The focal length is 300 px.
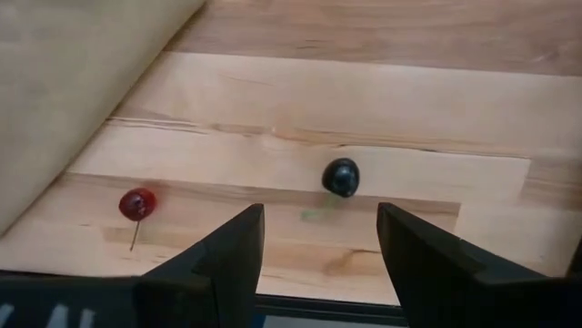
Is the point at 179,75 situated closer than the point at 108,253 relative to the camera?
Yes

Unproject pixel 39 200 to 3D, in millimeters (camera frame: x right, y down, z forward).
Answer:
(-198, 28, 224)

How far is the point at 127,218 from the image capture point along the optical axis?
20.5cm

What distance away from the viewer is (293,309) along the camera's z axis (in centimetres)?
24.5

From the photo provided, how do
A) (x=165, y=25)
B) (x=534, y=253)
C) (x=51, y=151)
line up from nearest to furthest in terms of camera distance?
1. (x=165, y=25)
2. (x=51, y=151)
3. (x=534, y=253)

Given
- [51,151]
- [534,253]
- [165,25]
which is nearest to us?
[165,25]

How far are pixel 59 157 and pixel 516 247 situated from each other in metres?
0.342

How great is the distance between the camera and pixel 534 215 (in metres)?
0.214

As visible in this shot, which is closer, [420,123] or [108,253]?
[420,123]

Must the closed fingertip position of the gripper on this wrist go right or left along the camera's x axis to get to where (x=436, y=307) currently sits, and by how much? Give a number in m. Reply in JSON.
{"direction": "right", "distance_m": 0.022}

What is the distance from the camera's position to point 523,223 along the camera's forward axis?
0.216 metres

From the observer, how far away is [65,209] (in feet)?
0.742

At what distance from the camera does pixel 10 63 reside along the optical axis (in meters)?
0.188

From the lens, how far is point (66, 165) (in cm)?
21.2

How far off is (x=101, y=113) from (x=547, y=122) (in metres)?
0.296

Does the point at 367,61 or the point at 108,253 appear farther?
the point at 108,253

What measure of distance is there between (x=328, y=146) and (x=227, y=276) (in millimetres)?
146

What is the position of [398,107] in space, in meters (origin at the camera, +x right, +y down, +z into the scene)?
(0.066, -0.037, 0.192)

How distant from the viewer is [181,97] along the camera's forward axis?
195 millimetres

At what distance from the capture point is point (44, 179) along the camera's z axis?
0.210 m

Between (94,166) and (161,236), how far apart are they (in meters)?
0.071

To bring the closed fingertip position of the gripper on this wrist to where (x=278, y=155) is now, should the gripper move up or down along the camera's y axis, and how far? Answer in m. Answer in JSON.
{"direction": "up", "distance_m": 0.025}

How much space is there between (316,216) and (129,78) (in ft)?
0.513

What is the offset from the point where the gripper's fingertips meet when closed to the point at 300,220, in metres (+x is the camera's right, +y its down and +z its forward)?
(-0.008, 0.023, 0.112)

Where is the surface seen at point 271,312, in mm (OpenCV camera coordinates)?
(-22, 124, 246)

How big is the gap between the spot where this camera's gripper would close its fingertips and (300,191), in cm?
10.5

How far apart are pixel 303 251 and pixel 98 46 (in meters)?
0.197
